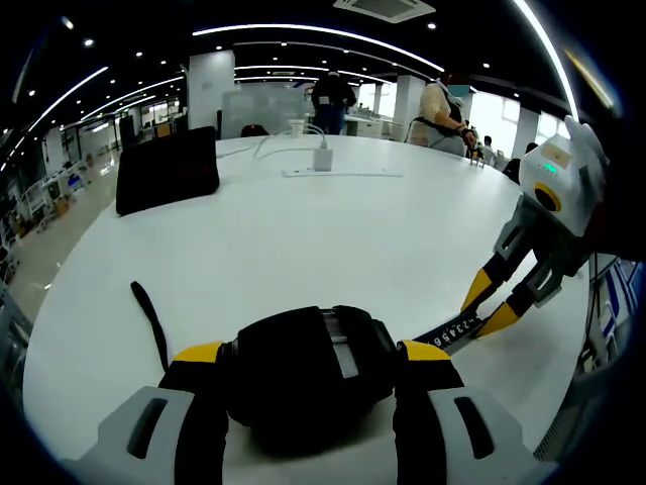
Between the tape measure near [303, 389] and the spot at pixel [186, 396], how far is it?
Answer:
About 4.3 centimetres.
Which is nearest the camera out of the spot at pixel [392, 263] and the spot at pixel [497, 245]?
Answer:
The spot at pixel [497, 245].
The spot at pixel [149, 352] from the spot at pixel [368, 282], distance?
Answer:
About 22.6 centimetres.
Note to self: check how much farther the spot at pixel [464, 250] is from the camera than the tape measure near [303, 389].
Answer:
About 21.4 centimetres.
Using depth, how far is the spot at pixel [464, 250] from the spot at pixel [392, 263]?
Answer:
About 14.4 centimetres.
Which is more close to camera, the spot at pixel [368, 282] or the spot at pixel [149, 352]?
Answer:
The spot at pixel [149, 352].
